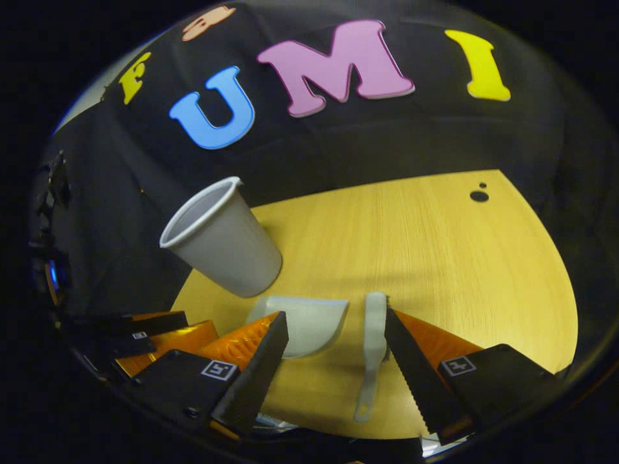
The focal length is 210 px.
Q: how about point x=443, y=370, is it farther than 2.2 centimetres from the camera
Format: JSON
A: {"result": true}
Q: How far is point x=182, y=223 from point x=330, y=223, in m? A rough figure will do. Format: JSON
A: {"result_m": 0.39}
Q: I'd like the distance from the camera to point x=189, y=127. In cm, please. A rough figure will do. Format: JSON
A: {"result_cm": 53}
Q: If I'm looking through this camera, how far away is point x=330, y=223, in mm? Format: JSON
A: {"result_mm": 566}
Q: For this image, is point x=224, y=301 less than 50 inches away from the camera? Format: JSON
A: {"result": true}
